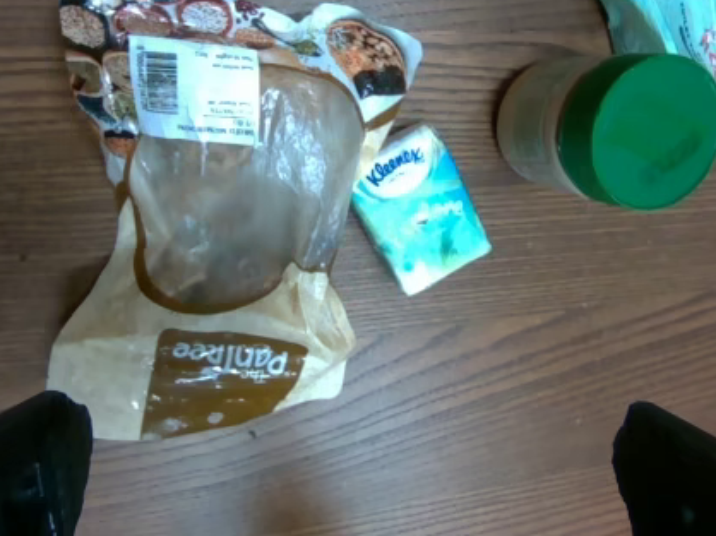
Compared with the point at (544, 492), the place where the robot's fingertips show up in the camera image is higher.
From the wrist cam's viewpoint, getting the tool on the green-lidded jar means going up.
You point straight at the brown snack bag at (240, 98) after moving 4.3 cm left and 2.2 cm up.
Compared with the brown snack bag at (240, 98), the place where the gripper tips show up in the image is lower.
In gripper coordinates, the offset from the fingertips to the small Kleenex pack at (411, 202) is 3.1 cm right, 3.7 cm down and 18.2 cm forward.
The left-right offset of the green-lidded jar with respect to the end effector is 10.8 cm right.
